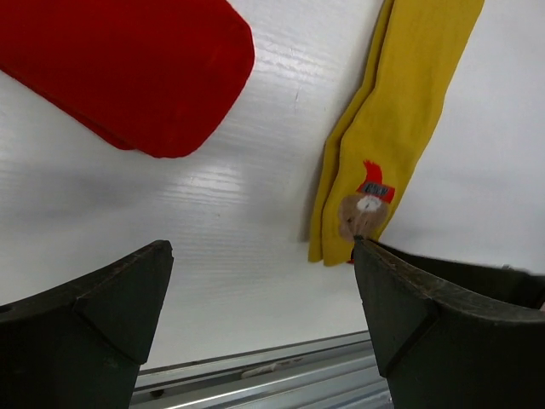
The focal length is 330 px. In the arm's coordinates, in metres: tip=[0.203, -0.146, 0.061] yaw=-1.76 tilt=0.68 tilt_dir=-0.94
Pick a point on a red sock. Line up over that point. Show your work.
Red sock: at (129, 68)
Spot straight below the gripper: (217, 203)
Gap right in the image ≈ -0.038 m
Gap up in the image ≈ 0.074 m
Image right, in the arm's axes = (cos(yaw), sin(yaw)) = (cos(-1.76), sin(-1.76)) = (-0.188, -0.982)
Image up, in the arm's axes = (-sin(yaw), cos(yaw)) = (0.982, -0.188)
Move = gap right × image right + gap up × image up = -0.038 × (-0.188, -0.982) + 0.074 × (0.982, -0.188) = (0.080, 0.023) m
Target = tip + move = (0.203, -0.146) + (0.080, 0.023) = (0.283, -0.123) m
Length of the move = √(0.080² + 0.023²) = 0.083 m
Lined up already (within 0.02 m)? 0.083 ≥ 0.02, so no
